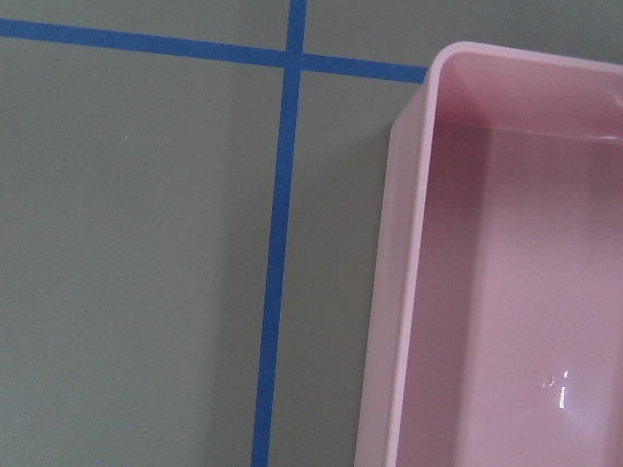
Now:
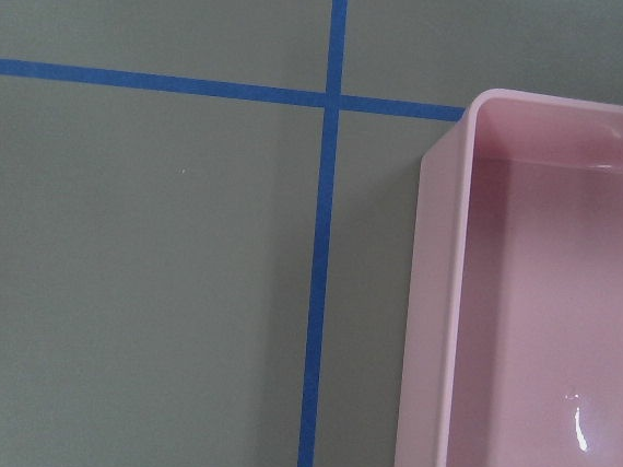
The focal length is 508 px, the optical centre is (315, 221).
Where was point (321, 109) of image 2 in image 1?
[281, 70]
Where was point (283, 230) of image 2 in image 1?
[238, 203]
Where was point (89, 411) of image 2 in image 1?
[26, 397]
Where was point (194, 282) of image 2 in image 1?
[139, 260]
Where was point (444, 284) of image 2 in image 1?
[402, 266]
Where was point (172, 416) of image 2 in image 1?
[116, 403]
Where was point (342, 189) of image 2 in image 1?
[304, 159]
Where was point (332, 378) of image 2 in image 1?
[291, 364]
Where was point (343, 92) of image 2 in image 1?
[305, 50]
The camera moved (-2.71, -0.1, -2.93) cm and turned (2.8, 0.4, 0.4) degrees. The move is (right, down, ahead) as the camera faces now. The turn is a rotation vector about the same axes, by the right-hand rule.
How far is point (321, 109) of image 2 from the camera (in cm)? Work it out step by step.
Same point in image 1: (281, 70)
Lens distortion: small
With the camera's turn undone = (281, 70) rotated by (-2.8, -0.4, -0.4) degrees = (277, 97)
Parallax in x = 277 - 321 = -44 px
Pixels from centre = 277 - 315 = -38 px
Depth = (focal length * move right - pixels from centre * move ahead) / parallax = (508 * (-2.71) - (-38) * (-2.93)) / (-44) = (-1376.68 - 111.34) / (-44) = -1488.02 / (-44) = 33.8 cm
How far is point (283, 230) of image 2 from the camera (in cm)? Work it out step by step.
Same point in image 1: (238, 203)
Lens distortion: small
With the camera's turn undone = (238, 203) rotated by (-2.8, -0.4, -0.4) degrees = (234, 228)
Parallax in x = 234 - 283 = -49 px
Pixels from centre = 234 - 315 = -81 px
Depth = (focal length * move right - pixels from centre * move ahead) / parallax = (508 * (-2.71) - (-81) * (-2.93)) / (-49) = (-1376.68 - 237.33) / (-49) = -1614.01 / (-49) = 32.9 cm
